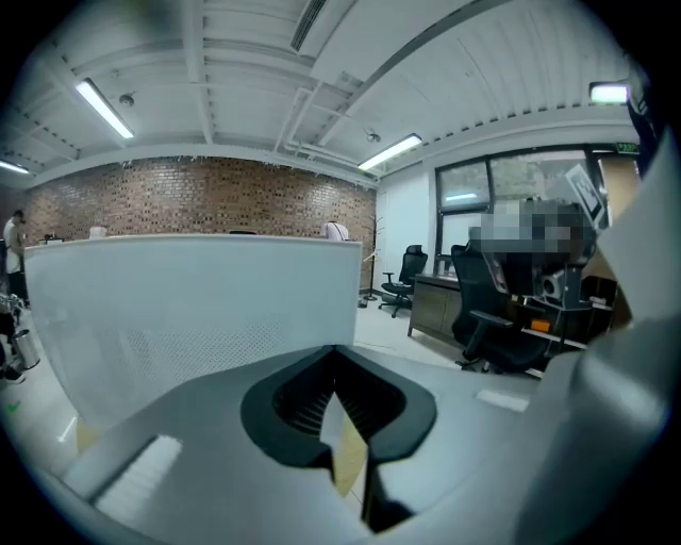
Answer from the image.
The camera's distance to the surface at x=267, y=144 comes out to 2.37 m.
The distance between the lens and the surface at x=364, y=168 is 2.66 m.
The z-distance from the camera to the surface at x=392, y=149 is 1.99 m.
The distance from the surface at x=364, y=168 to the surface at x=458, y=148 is 1.74 m.
